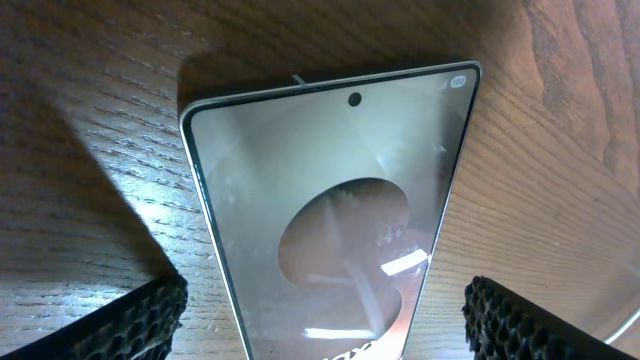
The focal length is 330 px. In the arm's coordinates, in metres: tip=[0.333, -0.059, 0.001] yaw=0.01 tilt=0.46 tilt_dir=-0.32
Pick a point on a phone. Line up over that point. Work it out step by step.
Phone: at (323, 158)
Where the gripper would land: (305, 268)
Gap right in the image: about 0.005 m
Gap up in the image: about 0.040 m
Image right, in the arm's axes = (cos(yaw), sin(yaw)) = (cos(0.01), sin(0.01)) = (1.000, 0.010)
Image up, in the arm's axes = (-sin(yaw), cos(yaw)) = (-0.010, 1.000)
Move = gap right * image right + gap up * image up = 0.005 * (1.000, 0.010) + 0.040 * (-0.010, 1.000) = (0.005, 0.040) m
New position = tip + move = (0.333, -0.059) + (0.005, 0.040) = (0.338, -0.019) m
Distance to move = sqrt(0.005^2 + 0.040^2) = 0.040 m
Already lined up (within 0.02 m)? 0.040 >= 0.02, so no
